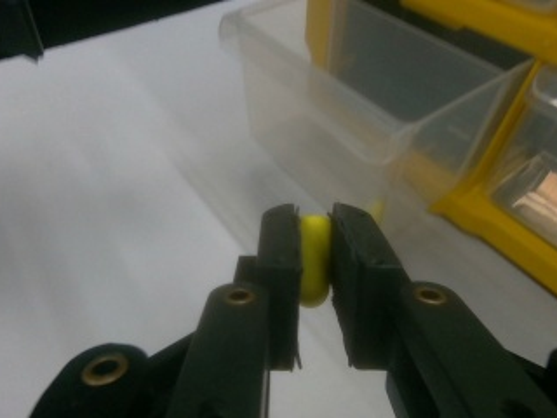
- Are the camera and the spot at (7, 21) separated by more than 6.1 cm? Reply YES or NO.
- YES.
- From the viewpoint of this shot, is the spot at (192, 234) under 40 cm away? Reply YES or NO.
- YES.
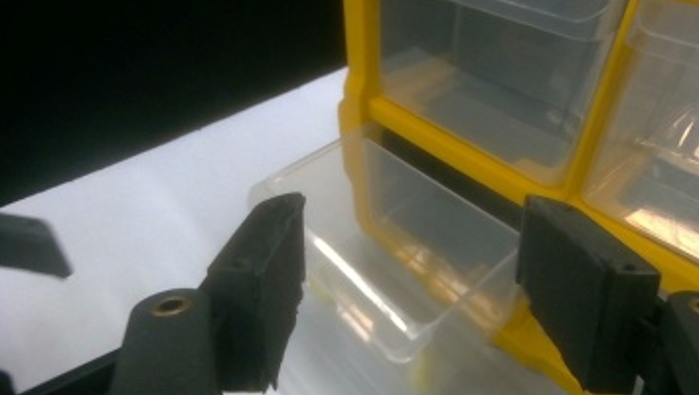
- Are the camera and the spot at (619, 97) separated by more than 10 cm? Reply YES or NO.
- YES.
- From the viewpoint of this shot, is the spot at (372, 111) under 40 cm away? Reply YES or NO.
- YES.
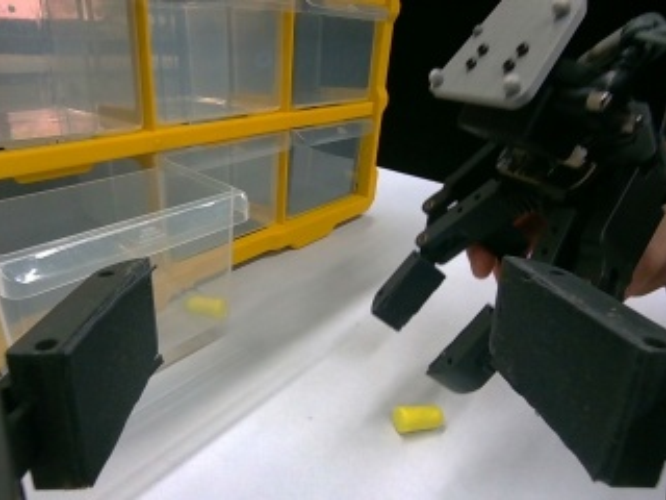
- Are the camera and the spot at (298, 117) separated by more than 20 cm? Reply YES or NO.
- YES.
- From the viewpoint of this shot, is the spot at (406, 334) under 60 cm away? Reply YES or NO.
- YES.
